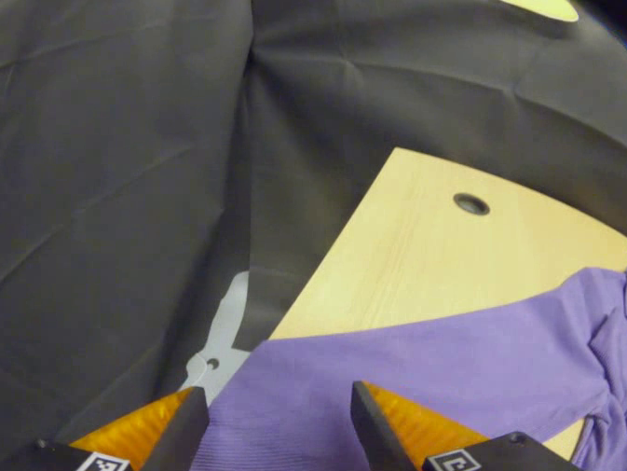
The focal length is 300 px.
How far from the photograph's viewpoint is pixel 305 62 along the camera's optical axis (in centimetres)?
65.6

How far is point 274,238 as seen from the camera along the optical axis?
3.321ft

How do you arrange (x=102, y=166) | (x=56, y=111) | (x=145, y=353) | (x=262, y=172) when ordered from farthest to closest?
1. (x=262, y=172)
2. (x=145, y=353)
3. (x=102, y=166)
4. (x=56, y=111)

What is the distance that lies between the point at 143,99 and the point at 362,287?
0.591 metres

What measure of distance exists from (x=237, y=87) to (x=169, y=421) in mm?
866

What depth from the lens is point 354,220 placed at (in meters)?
0.366

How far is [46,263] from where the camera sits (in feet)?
1.204

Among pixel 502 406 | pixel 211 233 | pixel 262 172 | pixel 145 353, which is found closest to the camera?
pixel 502 406

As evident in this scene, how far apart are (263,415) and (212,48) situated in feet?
2.765

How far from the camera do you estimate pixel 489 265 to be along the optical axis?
0.303m

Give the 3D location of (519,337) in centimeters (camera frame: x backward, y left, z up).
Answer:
(-21.0, -19.5, -9.8)

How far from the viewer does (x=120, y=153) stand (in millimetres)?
479

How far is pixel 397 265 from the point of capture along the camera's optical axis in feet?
0.978

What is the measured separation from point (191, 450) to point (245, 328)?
2.776ft

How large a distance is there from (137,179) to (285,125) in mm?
453

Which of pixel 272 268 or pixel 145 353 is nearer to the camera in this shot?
pixel 145 353

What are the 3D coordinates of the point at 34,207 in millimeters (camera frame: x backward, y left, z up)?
(-334, 468, 73)

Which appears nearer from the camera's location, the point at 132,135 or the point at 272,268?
the point at 132,135

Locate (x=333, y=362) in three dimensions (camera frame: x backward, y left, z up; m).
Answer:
(-0.191, -0.016, -0.101)

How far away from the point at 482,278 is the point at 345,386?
207 millimetres

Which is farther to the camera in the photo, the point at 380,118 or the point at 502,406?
the point at 380,118

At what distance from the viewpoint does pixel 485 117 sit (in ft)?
1.651

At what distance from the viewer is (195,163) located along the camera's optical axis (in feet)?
2.232
